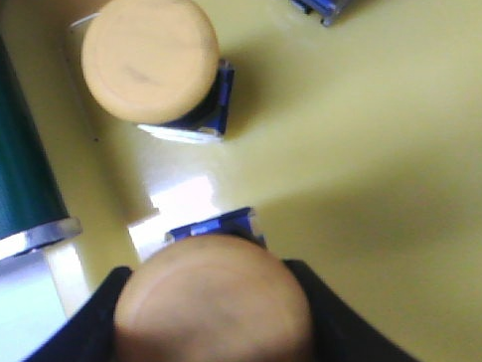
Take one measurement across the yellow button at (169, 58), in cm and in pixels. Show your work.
Actual span ≈ 3.8 cm
Endpoints: (84, 44), (217, 66)
Apparent span = √((217 - 84)² + (66 - 44)²) = 135 px
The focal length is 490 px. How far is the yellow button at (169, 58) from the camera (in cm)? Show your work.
Distance = focal length · actual span / apparent span = 490 · 3.8 / 135 = 13.8 cm
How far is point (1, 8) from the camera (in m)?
0.189
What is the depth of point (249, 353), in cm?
8.8
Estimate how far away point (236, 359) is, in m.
0.088
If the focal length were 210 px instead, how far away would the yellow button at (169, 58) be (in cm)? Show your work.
Distance = focal length · actual span / apparent span = 210 · 3.8 / 135 = 5.9 cm
